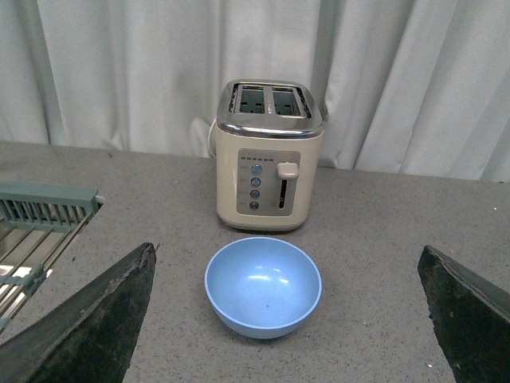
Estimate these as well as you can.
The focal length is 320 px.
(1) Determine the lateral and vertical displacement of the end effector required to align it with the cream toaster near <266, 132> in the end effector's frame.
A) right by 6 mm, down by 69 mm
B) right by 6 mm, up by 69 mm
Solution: A
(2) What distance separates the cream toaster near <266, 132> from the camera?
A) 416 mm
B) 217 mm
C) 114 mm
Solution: A
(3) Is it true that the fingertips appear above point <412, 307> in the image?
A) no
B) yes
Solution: B
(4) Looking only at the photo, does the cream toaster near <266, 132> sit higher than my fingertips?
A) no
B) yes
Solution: B
